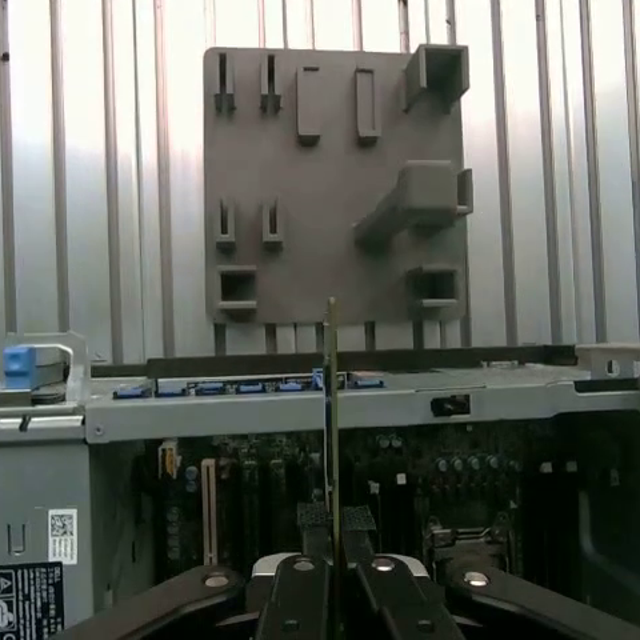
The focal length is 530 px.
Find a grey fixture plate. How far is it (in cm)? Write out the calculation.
Location: (296, 170)
Edges: (206, 186), (470, 183)
Apparent span = sqrt((470 - 206)^2 + (186 - 183)^2) = 264 px
Actual span: about 20.0 cm
Distance = focal length * actual span / apparent span = 530 * 20.0 / 264 = 40.2 cm
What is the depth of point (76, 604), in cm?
24.4
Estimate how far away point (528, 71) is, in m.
0.44
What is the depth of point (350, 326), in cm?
42.1
